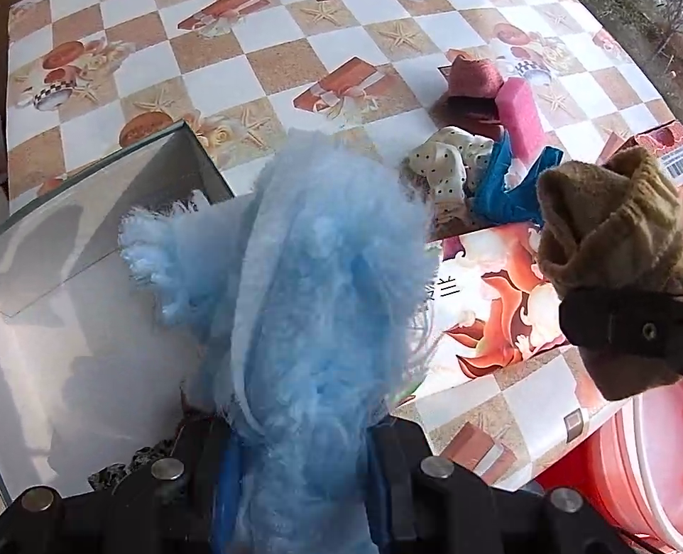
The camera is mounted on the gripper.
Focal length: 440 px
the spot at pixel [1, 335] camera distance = 25.5 cm
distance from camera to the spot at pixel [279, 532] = 8.8 cm
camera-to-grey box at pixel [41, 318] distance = 28.9 cm
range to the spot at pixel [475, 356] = 25.6 cm
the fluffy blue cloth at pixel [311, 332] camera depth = 8.4 cm
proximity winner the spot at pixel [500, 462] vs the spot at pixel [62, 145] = the spot at pixel [500, 462]
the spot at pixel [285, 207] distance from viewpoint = 7.7 cm
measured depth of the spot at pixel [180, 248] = 9.2 cm
